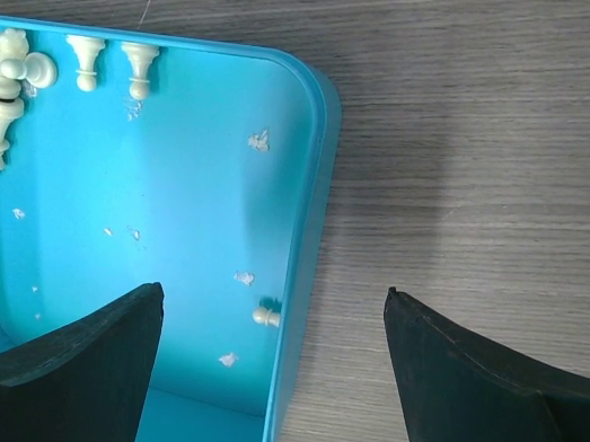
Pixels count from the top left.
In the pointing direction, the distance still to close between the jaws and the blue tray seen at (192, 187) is 7.4 cm.
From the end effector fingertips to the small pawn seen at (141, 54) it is 11.9 cm.
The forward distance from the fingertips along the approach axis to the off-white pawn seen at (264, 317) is 2.9 cm.
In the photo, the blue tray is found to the left of the gripper.
